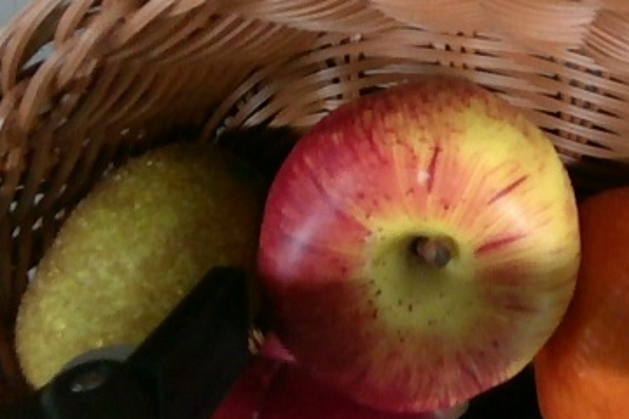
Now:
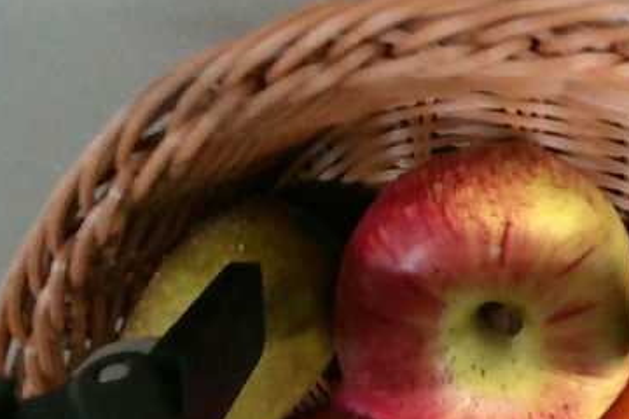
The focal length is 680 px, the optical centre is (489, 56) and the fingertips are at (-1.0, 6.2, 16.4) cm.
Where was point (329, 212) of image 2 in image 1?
[259, 155]
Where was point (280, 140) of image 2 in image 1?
[192, 75]
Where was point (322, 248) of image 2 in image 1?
[252, 189]
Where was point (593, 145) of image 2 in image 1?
[527, 82]
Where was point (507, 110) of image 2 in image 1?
[435, 46]
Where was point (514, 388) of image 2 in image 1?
[442, 323]
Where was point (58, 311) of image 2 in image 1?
out of view
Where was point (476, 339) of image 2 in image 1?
[403, 272]
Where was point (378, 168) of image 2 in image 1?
[307, 111]
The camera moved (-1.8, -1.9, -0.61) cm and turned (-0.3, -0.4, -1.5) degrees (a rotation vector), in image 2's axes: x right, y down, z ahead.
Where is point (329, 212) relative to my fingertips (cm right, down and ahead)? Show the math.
Match in image 1: (259, 155)
Lens distortion: small
Without the rotation = (259, 155) rotated by (0.3, 0.4, 1.5) degrees = (262, 145)
Disparity in x = 262 - 329 = -67 px
Pixels from centre = 262 - 489 = -227 px
Depth = (focal length * move right - pixels from centre * move ahead) / disparity = (680 * (-1.8) - (-227) * (-0.61)) / (-67) = (-1224 - 138.47) / (-67) = -1362.47 / (-67) = 20.3 cm
Right of the camera = (x - centre x) * depth / focal length = (329 - 489) * 20.3 / 680 = -4.8 cm
Down from the camera = (y - centre y) * depth / focal length = (212 - 56) * 20.3 / 680 = 4.7 cm
Offset = (right, down, depth) - fingertips = (-4.8, 4.7, 20.3) - (-1.0, 6.2, 16.4) = (-3.8, -1.5, 3.9) cm
If I closed now, would that point be between the fingertips? no
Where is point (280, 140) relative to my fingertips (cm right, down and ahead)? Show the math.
Match in image 1: (192, 75)
Lens distortion: small
Without the rotation = (192, 75) rotated by (0.3, 0.4, 1.5) degrees = (197, 64)
Disparity in x = 197 - 280 = -83 px
Pixels from centre = 197 - 489 = -292 px
Depth = (focal length * move right - pixels from centre * move ahead) / disparity = (680 * (-1.8) - (-292) * (-0.61)) / (-83) = (-1224 - 178.12) / (-83) = -1402.12 / (-83) = 16.9 cm
Right of the camera = (x - centre x) * depth / focal length = (280 - 489) * 16.9 / 680 = -5.2 cm
Down from the camera = (y - centre y) * depth / focal length = (140 - 56) * 16.9 / 680 = 2.1 cm
Offset = (right, down, depth) - fingertips = (-5.2, 2.1, 16.9) - (-1.0, 6.2, 16.4) = (-4.2, -4.1, 0.5) cm
If I closed now, would that point be between the fingertips? no
